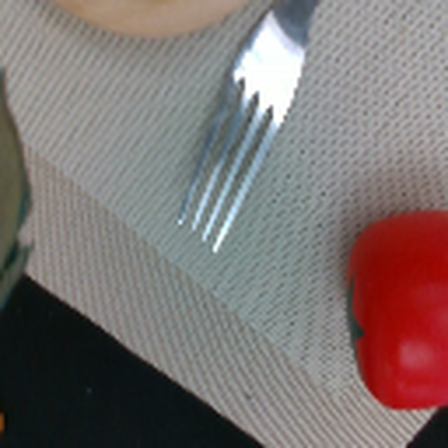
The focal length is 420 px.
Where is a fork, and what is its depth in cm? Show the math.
Pixel: (264, 78)
Edge pixels: (220, 107), (275, 129)
Apparent span = sqrt((275 - 220)**2 + (129 - 107)**2) = 59 px
True span ~ 2.1 cm
Distance = focal length * true span / apparent span = 420 * 2.1 / 59 = 14.9 cm
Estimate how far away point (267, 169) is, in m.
0.160
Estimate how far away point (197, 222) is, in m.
0.167
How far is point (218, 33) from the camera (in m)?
0.143
